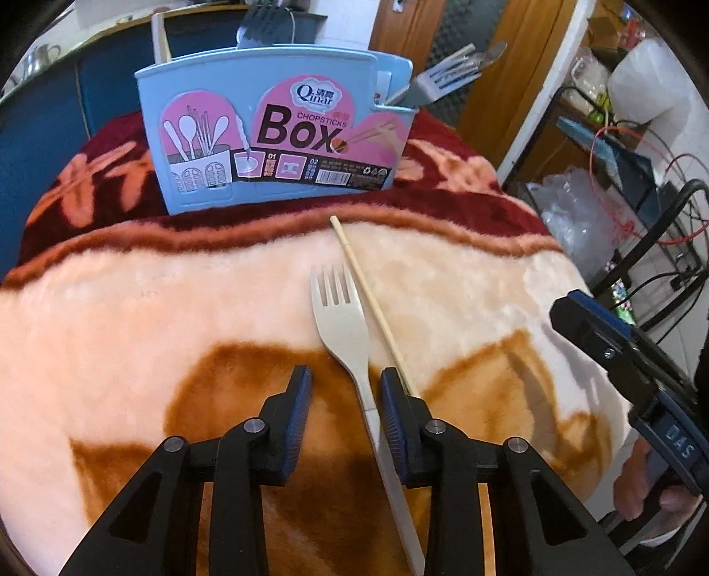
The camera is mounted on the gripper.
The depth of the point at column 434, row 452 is 0.07 metres.
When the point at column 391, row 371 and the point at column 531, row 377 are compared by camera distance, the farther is the point at column 531, row 377.
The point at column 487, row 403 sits 0.13 metres from the camera.
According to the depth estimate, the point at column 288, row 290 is 0.14 metres from the camera.
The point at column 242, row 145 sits 0.14 metres from the camera.
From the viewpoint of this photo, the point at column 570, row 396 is 0.14 metres away.
